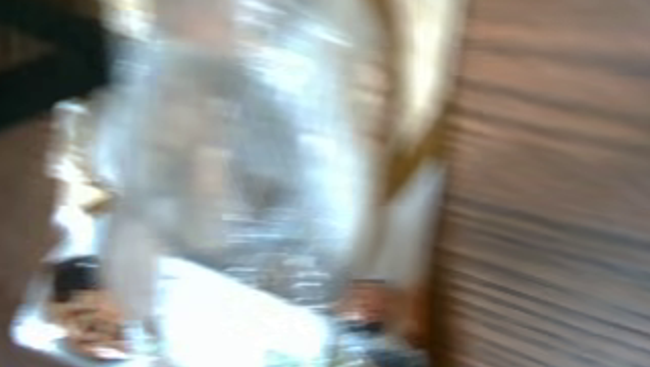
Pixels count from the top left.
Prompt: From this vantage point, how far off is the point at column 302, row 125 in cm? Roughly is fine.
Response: 15

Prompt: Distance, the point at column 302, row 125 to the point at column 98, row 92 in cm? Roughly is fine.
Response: 7

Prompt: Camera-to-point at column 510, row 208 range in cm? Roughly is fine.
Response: 14

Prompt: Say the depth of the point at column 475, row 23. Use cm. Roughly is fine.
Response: 14

